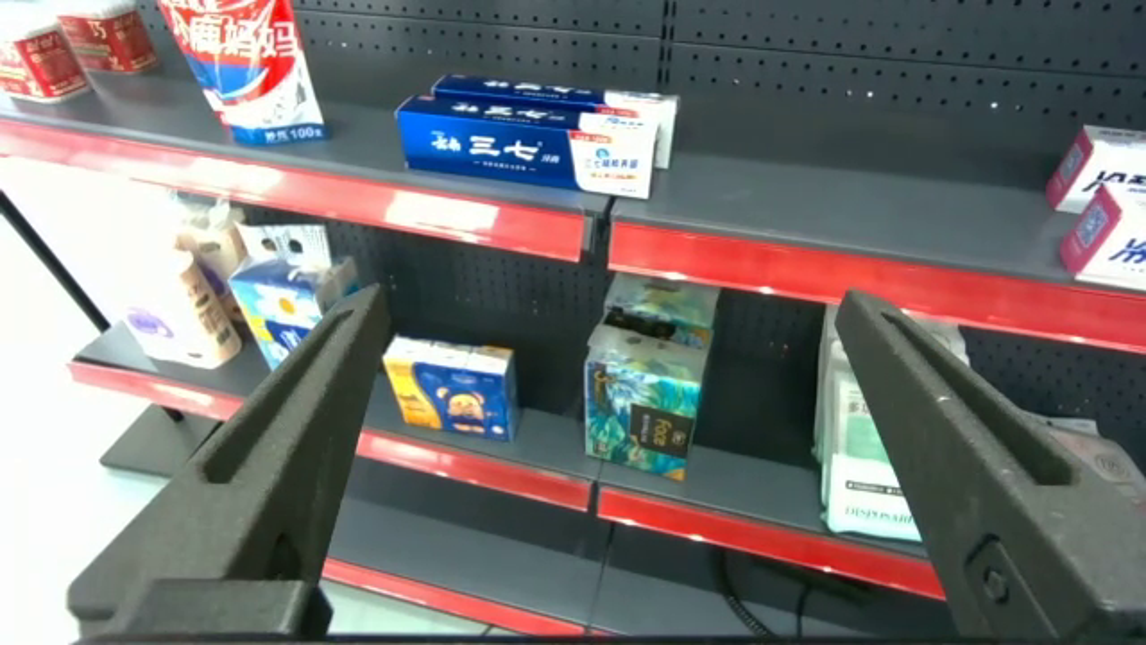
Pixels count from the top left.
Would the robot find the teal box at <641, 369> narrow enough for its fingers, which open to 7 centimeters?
no

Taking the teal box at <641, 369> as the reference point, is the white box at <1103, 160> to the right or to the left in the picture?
right

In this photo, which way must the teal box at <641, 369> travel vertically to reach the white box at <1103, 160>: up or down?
up

